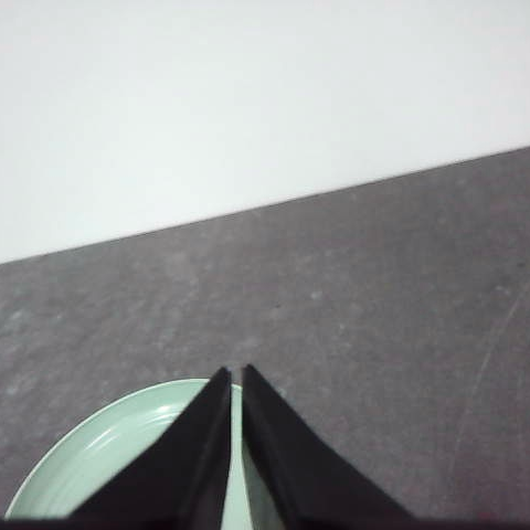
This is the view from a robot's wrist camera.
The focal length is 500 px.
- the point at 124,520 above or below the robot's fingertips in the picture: Below
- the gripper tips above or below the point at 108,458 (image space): Above
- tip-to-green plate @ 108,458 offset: Left: 97 millimetres / down: 207 millimetres / forward: 200 millimetres
